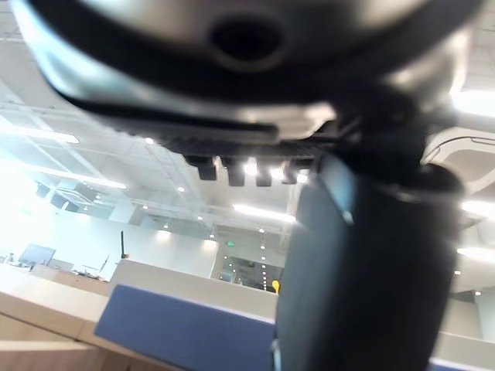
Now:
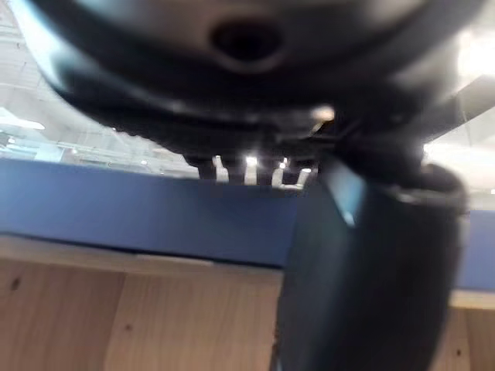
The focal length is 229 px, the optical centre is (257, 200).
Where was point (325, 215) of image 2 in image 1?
on the gripper
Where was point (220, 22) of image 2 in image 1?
on the gripper
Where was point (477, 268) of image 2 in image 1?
out of view
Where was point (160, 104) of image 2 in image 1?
on the gripper
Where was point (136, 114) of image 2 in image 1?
on the gripper
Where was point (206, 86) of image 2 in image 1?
on the gripper
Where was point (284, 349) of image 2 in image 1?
on the gripper
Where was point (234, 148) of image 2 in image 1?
on the gripper
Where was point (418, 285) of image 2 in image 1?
on the gripper
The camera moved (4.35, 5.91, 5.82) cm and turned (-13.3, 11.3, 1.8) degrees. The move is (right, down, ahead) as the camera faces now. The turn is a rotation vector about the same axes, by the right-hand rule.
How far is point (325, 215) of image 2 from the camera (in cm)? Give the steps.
Match in image 1: it moves with the camera, so can't triangulate
Depth ≈ 5.4 cm
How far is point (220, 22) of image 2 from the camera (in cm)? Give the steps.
Match in image 1: it moves with the camera, so can't triangulate
Depth ≈ 4.1 cm
